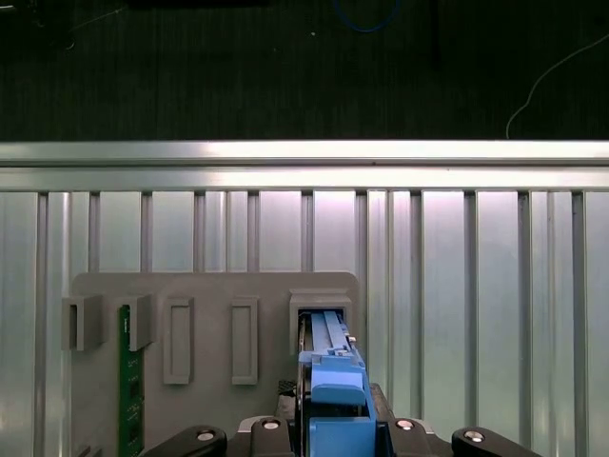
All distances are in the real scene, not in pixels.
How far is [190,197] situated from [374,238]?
13.8cm

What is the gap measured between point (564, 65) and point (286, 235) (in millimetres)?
1236

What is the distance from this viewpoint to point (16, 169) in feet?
0.908

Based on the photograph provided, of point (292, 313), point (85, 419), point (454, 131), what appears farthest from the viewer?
point (454, 131)

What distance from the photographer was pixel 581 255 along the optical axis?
27.6 centimetres

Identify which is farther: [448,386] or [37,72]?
[37,72]

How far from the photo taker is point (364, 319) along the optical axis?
0.277 m

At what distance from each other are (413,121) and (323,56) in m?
0.324

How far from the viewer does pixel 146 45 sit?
1.101 metres

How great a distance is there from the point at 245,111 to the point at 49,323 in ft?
3.020

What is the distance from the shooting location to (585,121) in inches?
42.98

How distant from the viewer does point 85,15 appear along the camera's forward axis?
1106 mm

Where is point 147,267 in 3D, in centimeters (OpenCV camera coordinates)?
(-11.5, 2.5, 27.5)

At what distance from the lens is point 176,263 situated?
275 mm

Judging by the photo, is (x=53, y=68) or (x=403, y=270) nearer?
(x=403, y=270)

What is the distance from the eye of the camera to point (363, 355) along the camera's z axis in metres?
0.276

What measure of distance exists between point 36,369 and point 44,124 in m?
1.096

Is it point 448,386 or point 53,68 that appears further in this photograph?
point 53,68

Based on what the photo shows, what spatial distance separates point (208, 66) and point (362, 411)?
116.1 centimetres

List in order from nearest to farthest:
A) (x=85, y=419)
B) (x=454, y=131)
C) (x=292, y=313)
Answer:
(x=292, y=313) → (x=85, y=419) → (x=454, y=131)

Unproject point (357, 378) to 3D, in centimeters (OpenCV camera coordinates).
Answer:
(1.7, 4.6, 12.0)

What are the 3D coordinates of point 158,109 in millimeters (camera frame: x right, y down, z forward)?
(-430, -362, 1098)

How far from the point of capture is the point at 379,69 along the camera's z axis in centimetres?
109.3
